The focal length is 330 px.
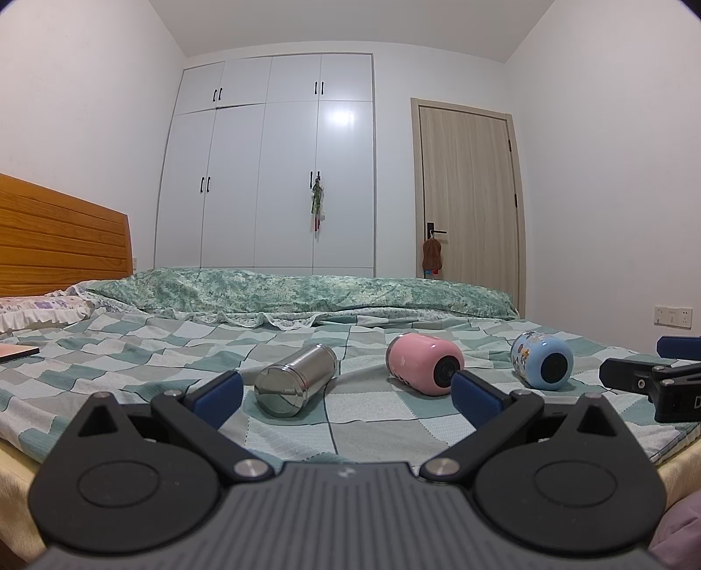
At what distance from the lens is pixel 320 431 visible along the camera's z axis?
0.317 m

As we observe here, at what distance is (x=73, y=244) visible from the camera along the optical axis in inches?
49.31

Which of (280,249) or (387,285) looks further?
(280,249)

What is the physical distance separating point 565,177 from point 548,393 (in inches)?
84.09

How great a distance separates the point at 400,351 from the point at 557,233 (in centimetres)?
214.6

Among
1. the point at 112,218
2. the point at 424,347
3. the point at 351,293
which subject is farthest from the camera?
the point at 112,218

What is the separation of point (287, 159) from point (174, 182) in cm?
97.2

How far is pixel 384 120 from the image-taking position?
2346mm

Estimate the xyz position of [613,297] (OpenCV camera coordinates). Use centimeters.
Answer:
(153.0, 2.9, 143.6)

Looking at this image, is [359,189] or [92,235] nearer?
[92,235]

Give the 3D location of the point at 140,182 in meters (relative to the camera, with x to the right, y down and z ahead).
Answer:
(-1.581, -0.841, 2.020)

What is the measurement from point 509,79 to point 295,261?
2.621 metres

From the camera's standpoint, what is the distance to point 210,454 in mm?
64

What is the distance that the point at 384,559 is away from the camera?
0.129 feet

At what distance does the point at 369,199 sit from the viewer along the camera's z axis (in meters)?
2.351

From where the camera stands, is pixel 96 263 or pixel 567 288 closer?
pixel 96 263

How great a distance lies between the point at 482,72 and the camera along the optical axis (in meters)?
2.365

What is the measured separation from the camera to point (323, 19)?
2.041 m

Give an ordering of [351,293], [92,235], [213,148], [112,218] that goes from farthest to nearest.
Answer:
1. [213,148]
2. [112,218]
3. [92,235]
4. [351,293]

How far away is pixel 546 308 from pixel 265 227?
7.219 feet

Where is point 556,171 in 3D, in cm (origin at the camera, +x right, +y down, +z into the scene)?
(152.1, -88.8, 193.0)

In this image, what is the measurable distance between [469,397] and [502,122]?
3.030 m

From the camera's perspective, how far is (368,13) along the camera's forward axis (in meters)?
1.970
